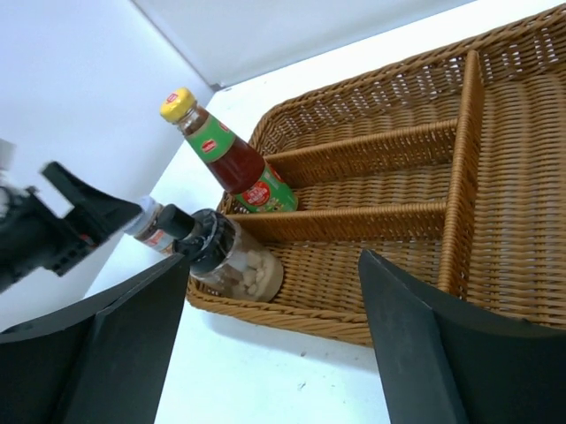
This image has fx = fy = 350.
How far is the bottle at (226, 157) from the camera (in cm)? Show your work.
Real size ~ 4.3 cm
Edge pixels: (212, 173), (243, 141)
Size in pixels = sqrt((243 - 212)**2 + (173 - 141)**2) = 45 px
Distance = focal length * real size / size in pixels = 350 * 4.3 / 45 = 33.4 cm
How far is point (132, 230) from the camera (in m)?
0.475
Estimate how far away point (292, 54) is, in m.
0.709
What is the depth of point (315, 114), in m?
0.461
